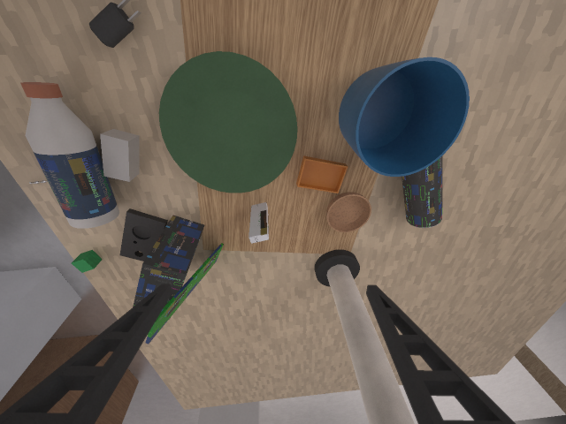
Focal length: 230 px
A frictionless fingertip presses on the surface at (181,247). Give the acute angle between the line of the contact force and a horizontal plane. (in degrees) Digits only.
0
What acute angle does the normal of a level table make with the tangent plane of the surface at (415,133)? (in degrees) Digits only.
5
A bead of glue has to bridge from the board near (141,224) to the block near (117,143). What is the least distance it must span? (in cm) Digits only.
6.7
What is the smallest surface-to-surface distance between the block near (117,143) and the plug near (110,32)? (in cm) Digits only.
9.5
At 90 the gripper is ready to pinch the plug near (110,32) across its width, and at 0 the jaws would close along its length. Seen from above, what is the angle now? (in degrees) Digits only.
31
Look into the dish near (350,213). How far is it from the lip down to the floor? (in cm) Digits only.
1.6
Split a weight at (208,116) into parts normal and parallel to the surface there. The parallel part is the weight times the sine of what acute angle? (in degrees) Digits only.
0
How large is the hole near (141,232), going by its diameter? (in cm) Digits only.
3.0
